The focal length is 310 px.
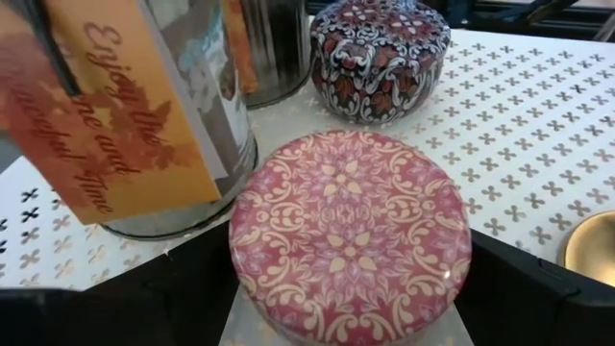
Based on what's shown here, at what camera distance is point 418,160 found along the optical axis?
0.287 feet

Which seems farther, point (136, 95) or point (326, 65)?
point (326, 65)

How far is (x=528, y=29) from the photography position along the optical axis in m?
0.466

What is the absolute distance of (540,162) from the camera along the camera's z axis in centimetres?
13.7

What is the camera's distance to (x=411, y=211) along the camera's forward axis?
0.078m

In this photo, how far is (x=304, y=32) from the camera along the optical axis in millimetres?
163

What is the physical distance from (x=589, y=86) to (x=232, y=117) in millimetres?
190

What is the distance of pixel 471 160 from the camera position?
13.9cm

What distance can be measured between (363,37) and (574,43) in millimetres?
155

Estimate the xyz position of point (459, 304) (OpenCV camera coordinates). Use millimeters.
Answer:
(44, 38, 90)

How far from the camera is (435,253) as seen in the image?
0.071m

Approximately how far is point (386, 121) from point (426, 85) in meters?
0.024

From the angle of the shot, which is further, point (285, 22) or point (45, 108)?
point (285, 22)

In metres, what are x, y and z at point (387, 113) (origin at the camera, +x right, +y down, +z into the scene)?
(0.035, -0.028, 0.142)

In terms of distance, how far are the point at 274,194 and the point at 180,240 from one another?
0.206 ft

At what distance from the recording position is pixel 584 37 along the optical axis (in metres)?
0.458

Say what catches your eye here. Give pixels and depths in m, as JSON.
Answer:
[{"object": "pink patterned tin", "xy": [351, 236], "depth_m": 0.074}]

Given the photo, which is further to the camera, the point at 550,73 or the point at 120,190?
the point at 550,73
